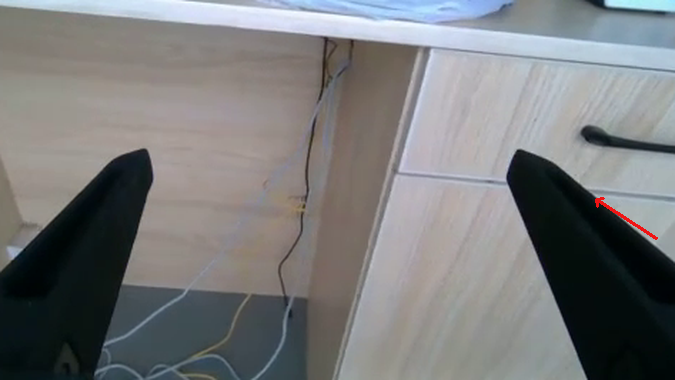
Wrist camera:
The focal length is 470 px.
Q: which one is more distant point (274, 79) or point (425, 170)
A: point (274, 79)
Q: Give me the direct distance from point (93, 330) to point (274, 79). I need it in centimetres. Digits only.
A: 80.1
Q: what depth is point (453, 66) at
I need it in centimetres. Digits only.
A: 39.0
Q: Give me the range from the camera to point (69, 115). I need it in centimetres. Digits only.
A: 88.2
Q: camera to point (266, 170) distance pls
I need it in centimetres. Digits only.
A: 98.3
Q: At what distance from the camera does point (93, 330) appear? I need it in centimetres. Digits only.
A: 8.9
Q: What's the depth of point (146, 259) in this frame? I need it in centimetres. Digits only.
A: 115.3
